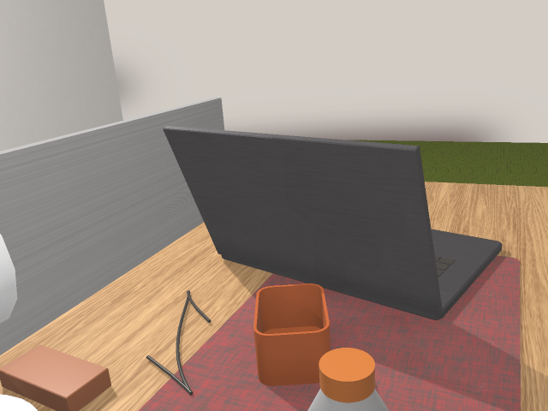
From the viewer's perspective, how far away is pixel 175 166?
1.038m

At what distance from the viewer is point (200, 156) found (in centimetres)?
61.6

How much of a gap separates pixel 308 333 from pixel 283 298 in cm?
9.5

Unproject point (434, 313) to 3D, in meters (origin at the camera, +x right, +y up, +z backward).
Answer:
(0.170, -0.115, -0.534)

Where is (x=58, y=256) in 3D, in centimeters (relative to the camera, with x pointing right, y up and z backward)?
(-32.2, -7.6, -77.6)

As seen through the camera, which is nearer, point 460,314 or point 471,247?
point 460,314

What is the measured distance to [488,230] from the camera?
0.770 meters

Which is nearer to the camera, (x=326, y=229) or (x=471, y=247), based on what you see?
(x=326, y=229)

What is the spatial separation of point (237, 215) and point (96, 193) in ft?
1.022

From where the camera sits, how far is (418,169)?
17.11 inches

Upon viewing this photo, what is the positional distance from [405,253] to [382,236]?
28 millimetres

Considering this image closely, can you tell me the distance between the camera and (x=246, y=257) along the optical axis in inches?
27.39

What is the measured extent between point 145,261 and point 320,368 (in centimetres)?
52.8

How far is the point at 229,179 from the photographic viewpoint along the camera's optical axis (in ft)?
2.001

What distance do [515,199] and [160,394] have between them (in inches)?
27.96

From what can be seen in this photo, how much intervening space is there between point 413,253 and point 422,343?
90 millimetres

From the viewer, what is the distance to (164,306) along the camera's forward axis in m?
0.619

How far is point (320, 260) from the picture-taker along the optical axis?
0.598m

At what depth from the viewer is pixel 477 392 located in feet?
1.405

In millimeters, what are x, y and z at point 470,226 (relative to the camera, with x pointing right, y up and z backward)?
(309, -33, -792)
